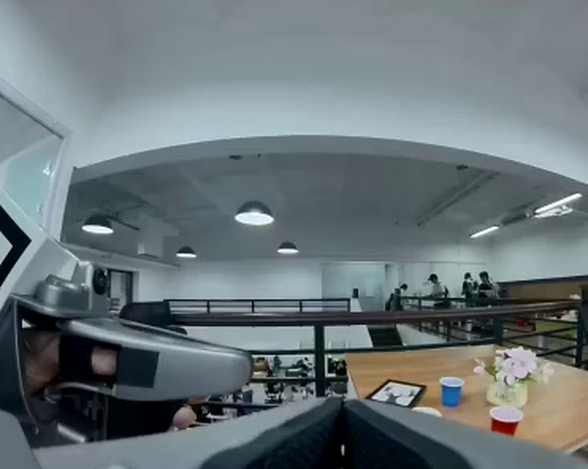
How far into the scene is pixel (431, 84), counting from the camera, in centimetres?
169.7 cm.

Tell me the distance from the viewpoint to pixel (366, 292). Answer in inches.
Approximately 235.9 in.

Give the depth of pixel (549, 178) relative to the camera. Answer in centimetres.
Roughly 152.2 cm.

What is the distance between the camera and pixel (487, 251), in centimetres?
The depth is 548.1 cm.

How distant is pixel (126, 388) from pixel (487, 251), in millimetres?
7682 mm or so.

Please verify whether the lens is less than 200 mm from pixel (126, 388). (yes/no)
yes

